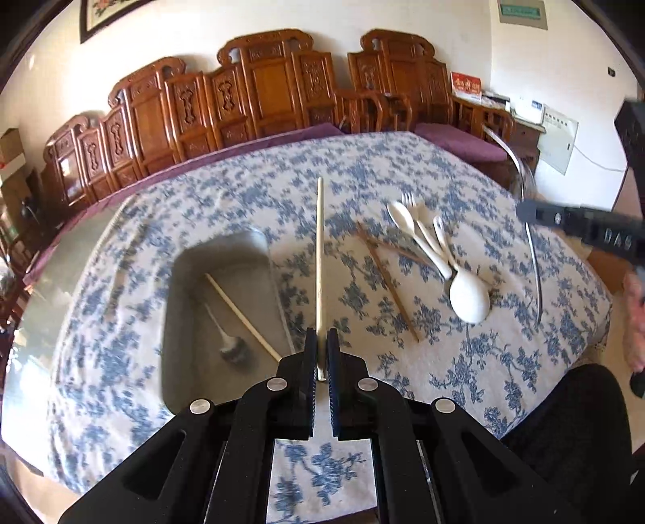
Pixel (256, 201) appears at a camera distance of 44.0 cm.
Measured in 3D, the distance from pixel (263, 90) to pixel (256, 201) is 102.6 cm.
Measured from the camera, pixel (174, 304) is 23.3 cm away.
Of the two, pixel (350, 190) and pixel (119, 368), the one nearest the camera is pixel (119, 368).
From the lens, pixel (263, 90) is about 101.7 cm away.
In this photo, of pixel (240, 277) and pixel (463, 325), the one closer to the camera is pixel (463, 325).
